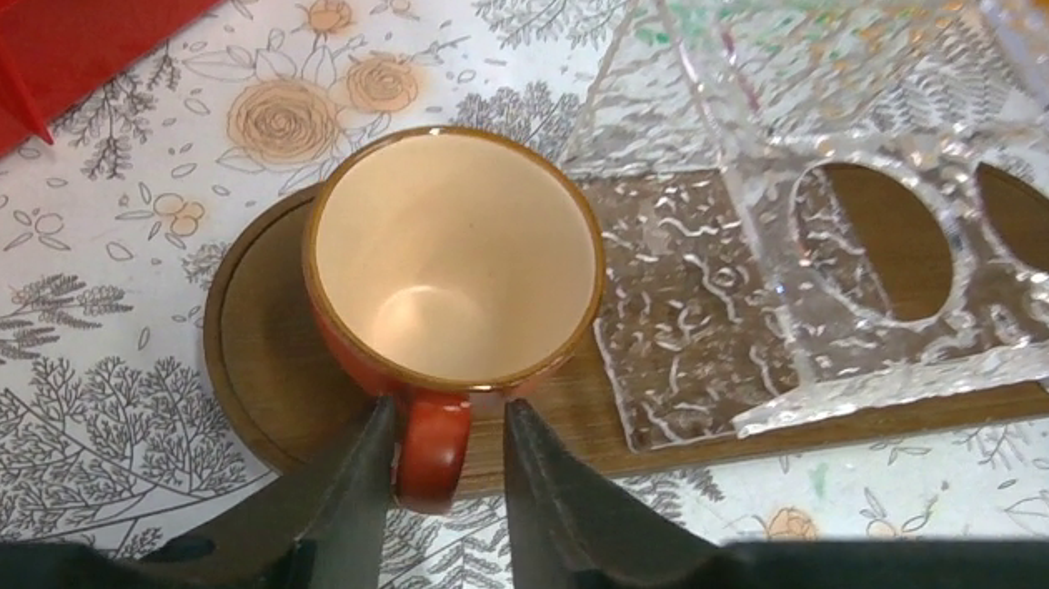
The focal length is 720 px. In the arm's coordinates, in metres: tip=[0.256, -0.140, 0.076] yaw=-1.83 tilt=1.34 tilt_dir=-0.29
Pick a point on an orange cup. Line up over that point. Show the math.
Orange cup: at (453, 245)
Going straight down, the gripper lands at: (449, 413)
Offset right in the image ≈ 0.002 m
Offset up in the image ≈ 0.047 m
Image right, in the arm's axes = (cos(yaw), sin(yaw)) = (cos(-1.83), sin(-1.83)) = (-0.256, -0.967)
Image up, in the arm's axes = (-sin(yaw), cos(yaw)) = (0.967, -0.256)
Move = offset right · image right + offset up · image up = 0.002 · (-0.256, -0.967) + 0.047 · (0.967, -0.256) = (0.045, -0.014) m
Target = tip + move = (0.256, -0.140) + (0.045, -0.014) = (0.301, -0.154) m
Distance to move = √(0.045² + (-0.014)²) = 0.047 m
Already lined up (within 0.02 m)? 0.047 ≥ 0.02, so no
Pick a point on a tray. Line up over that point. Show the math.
Tray: at (287, 395)
Going straight down, the gripper lands at: (449, 413)
Offset right in the image ≈ -0.038 m
Offset up in the image ≈ 0.017 m
Image right, in the arm's axes = (cos(yaw), sin(yaw)) = (cos(-1.83), sin(-1.83)) = (-0.256, -0.967)
Image up, in the arm's axes = (-sin(yaw), cos(yaw)) = (0.967, -0.256)
Move = offset right · image right + offset up · image up = -0.038 · (-0.256, -0.967) + 0.017 · (0.967, -0.256) = (0.026, 0.032) m
Target = tip + move = (0.256, -0.140) + (0.026, 0.032) = (0.282, -0.108) m
Distance to move = √(0.026² + 0.032²) = 0.041 m
Already lined up (within 0.02 m)? 0.041 ≥ 0.02, so no
